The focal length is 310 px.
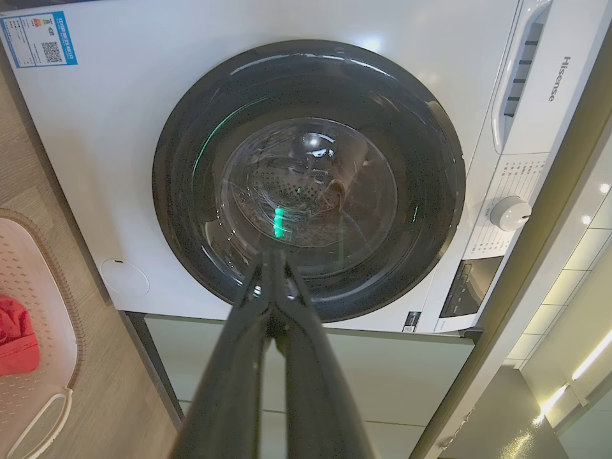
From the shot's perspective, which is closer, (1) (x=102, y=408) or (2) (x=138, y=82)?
(2) (x=138, y=82)

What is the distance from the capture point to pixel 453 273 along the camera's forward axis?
58.3 cm

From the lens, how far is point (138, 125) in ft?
1.502

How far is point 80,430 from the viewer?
0.656 m

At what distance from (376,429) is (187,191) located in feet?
2.967

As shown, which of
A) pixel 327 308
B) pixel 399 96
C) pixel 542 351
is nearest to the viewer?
pixel 399 96

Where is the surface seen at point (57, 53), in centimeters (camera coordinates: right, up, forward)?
(-35.9, 25.6, 40.6)

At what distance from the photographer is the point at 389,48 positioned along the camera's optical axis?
1.258 ft

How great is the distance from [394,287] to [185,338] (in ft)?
1.789

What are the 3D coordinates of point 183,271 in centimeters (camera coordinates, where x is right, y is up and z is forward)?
(-24.9, -8.7, 62.2)

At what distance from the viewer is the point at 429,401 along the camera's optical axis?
0.856 m

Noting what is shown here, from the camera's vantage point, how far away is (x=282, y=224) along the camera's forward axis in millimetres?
564

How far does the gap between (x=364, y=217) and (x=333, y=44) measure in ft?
0.882

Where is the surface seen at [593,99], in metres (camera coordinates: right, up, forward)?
(0.371, 0.168, 0.410)

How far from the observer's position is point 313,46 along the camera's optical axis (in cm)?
36.8

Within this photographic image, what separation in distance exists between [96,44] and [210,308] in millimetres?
524

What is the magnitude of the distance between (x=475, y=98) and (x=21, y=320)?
0.700m

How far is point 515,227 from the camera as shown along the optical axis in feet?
1.655

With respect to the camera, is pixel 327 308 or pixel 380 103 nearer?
pixel 380 103

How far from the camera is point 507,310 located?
641 mm

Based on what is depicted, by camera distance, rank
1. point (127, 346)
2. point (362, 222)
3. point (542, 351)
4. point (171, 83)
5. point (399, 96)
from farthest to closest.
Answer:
point (542, 351) → point (127, 346) → point (362, 222) → point (171, 83) → point (399, 96)

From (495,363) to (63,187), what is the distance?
96.3 cm

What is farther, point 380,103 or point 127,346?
point 127,346
